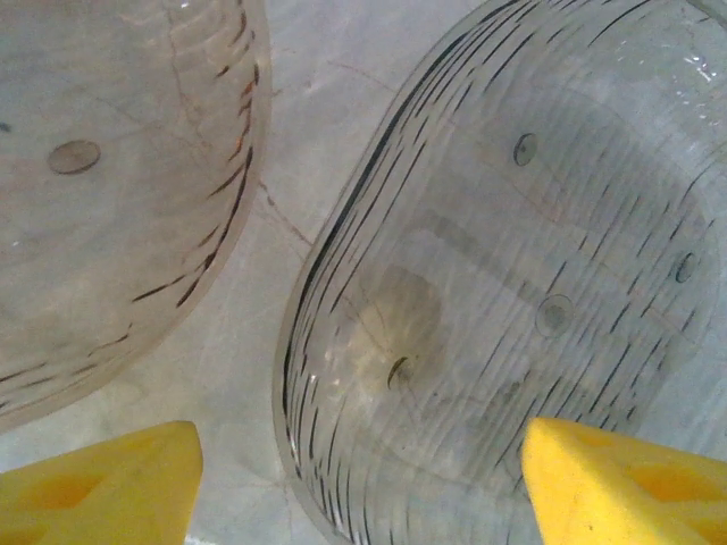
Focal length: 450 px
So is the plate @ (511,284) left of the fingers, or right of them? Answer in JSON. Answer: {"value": "right"}
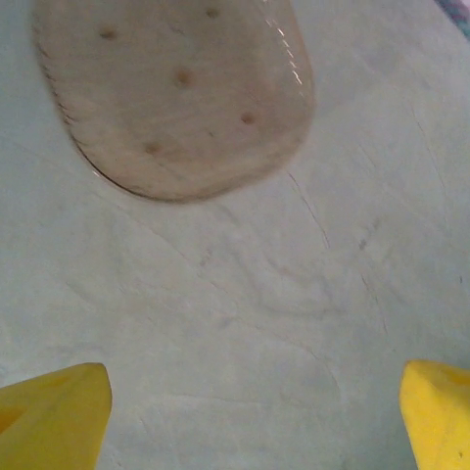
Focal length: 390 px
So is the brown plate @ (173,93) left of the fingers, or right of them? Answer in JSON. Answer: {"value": "left"}
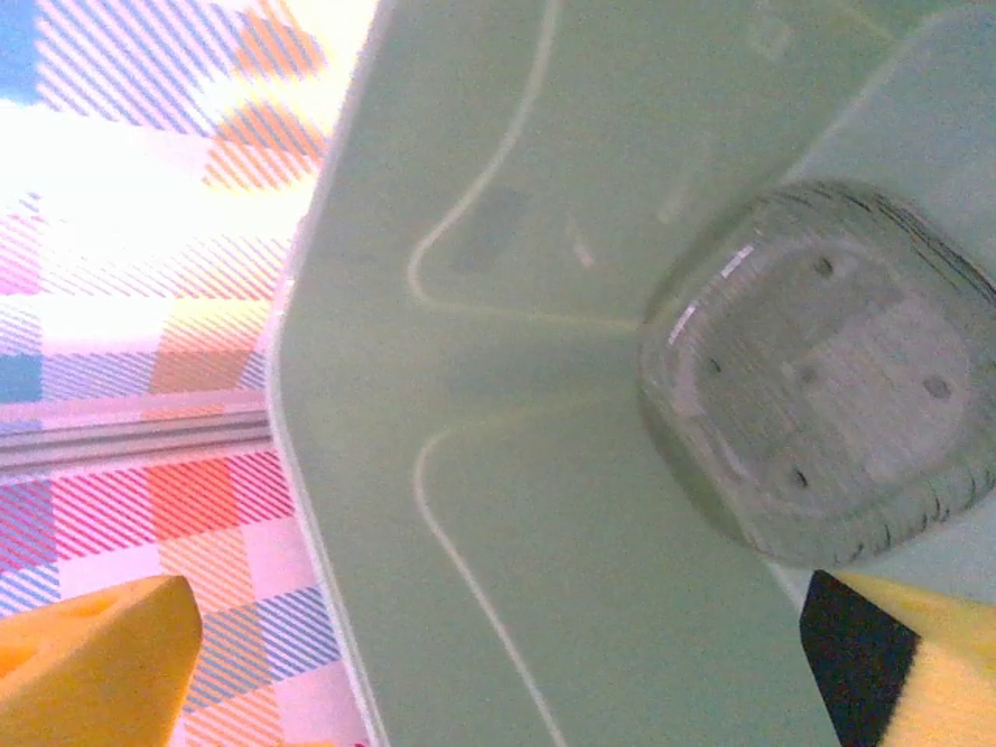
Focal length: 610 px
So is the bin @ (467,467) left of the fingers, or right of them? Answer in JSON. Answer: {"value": "left"}
